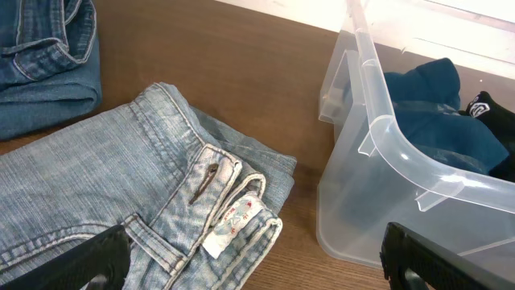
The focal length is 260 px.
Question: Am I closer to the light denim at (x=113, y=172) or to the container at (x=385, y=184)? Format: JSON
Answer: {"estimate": "container"}

